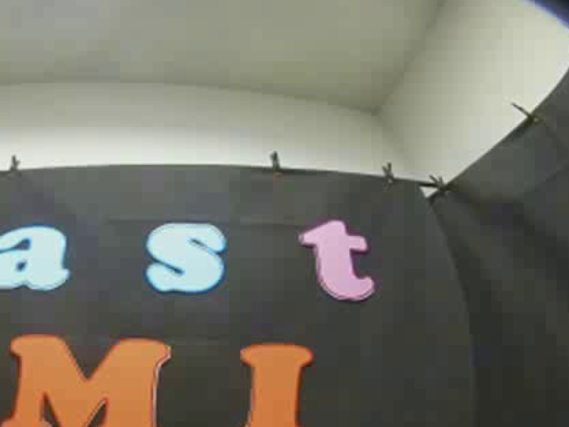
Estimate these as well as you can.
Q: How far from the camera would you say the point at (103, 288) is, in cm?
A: It's about 97.3 cm away.
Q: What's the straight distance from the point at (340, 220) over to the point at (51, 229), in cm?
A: It comes to 79.3 cm.
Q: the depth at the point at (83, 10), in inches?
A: That's 78.3 in.
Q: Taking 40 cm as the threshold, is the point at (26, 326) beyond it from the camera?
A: Yes.
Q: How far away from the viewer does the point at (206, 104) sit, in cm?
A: 250.5 cm, roughly.
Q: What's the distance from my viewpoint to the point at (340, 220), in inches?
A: Its depth is about 50.6 in.
